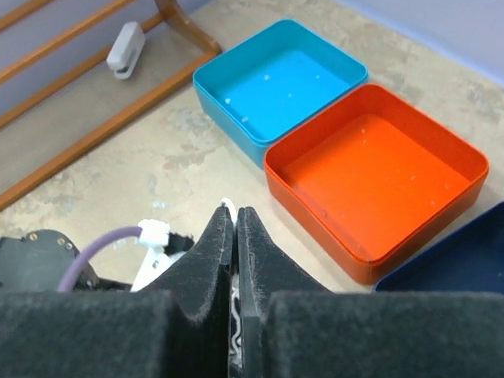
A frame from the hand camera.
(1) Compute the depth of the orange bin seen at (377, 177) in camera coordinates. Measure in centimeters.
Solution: Maybe 52.9 cm.
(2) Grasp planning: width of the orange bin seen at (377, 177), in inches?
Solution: My estimate is 7.7 in.
